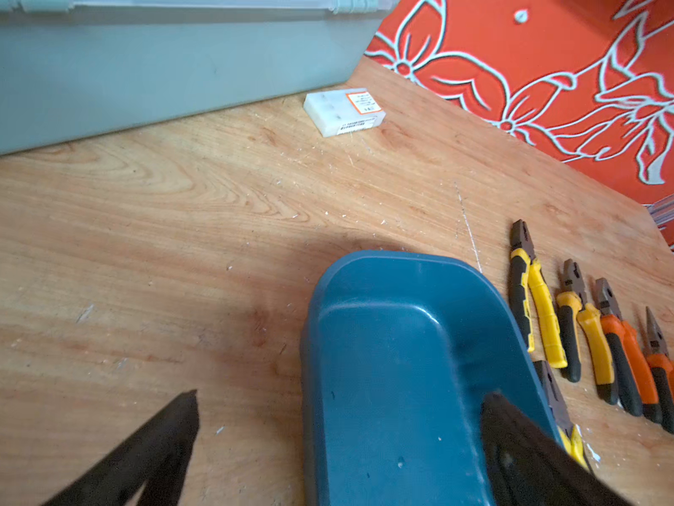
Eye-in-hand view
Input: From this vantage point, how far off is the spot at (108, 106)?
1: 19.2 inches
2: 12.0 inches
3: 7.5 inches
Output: 3: 7.5 inches
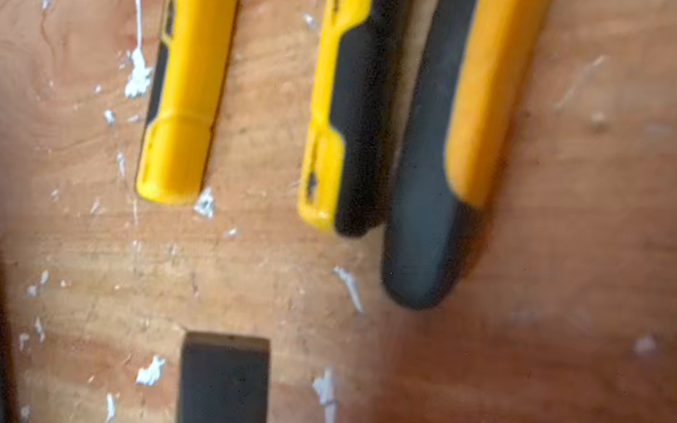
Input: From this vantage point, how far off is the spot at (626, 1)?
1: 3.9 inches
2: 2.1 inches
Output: 1: 3.9 inches
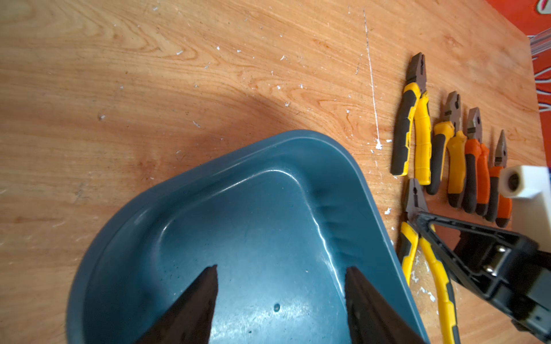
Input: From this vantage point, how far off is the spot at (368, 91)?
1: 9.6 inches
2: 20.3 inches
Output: 1: 9.6 inches
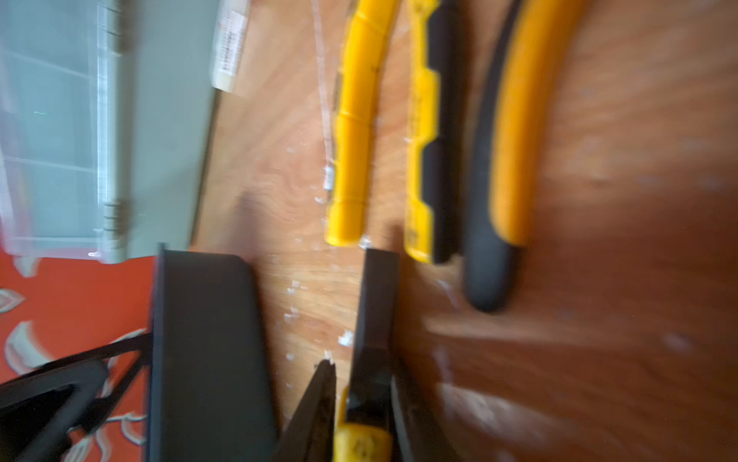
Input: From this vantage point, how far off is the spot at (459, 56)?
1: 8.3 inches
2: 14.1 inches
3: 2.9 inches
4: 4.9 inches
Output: 3: 2.9 inches
